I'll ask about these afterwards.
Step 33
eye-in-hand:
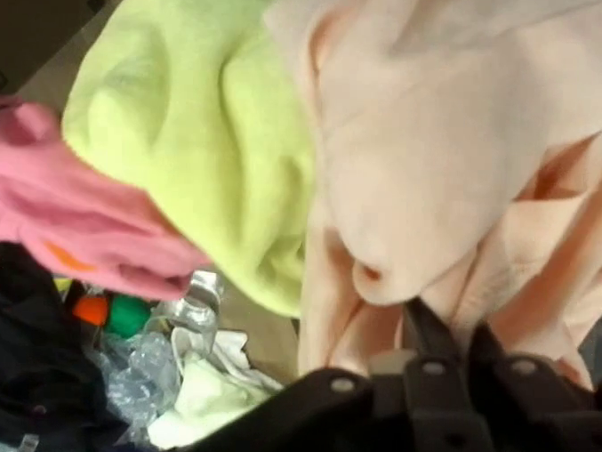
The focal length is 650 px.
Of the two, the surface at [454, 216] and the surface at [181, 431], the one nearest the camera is the surface at [454, 216].
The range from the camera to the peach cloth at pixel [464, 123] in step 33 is 14.1 cm.
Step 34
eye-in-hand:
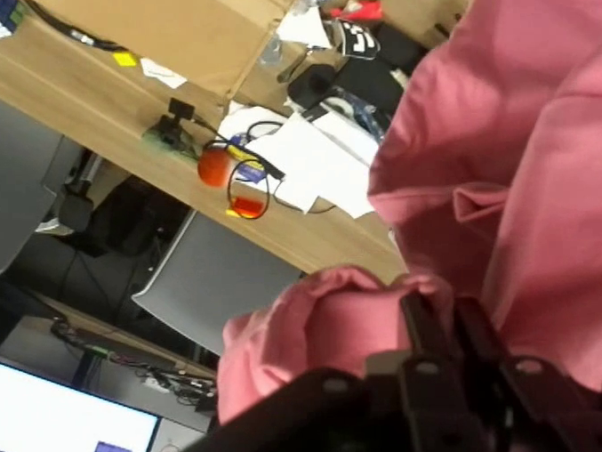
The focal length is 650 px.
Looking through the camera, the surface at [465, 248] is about 17.7 cm away.
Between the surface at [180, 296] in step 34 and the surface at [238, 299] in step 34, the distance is 18.5 cm.
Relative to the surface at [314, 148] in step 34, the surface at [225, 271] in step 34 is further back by 58.1 cm.
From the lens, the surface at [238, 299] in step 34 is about 182.6 cm away.
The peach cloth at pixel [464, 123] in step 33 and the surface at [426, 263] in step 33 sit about 3.2 cm from each other.
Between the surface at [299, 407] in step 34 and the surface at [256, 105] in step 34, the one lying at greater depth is the surface at [256, 105] in step 34.
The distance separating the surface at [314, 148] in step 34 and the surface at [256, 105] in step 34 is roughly 12.9 cm.
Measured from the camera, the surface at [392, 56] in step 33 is 14.3 cm away.
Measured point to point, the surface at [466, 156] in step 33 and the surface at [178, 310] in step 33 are 88.3 cm apart.
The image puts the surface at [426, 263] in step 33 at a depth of 14.7 cm.
